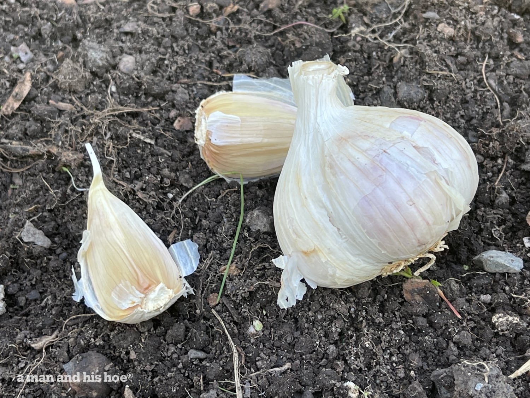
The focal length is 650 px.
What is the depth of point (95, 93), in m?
0.197
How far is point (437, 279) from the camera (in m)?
0.168
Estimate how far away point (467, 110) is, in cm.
18.9
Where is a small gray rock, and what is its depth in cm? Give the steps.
Position in the image: (499, 261)
Opposite edges: (473, 258), (522, 265)
Size in the image = sqrt((522 - 473)^2 + (265 - 258)^2) = 49 px
Real size ≈ 1.3 cm
Distance from the camera = focal length * real size / size in the image = 650 * 1.3 / 49 = 17.2 cm
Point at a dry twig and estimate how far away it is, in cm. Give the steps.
Position in the image: (490, 89)
Opposite edges: (486, 54), (496, 183)
Size in the image = sqrt((496 - 486)^2 + (183 - 54)^2) = 129 px
Real size ≈ 3.7 cm
Distance from the camera = focal length * real size / size in the image = 650 * 3.7 / 129 = 18.6 cm
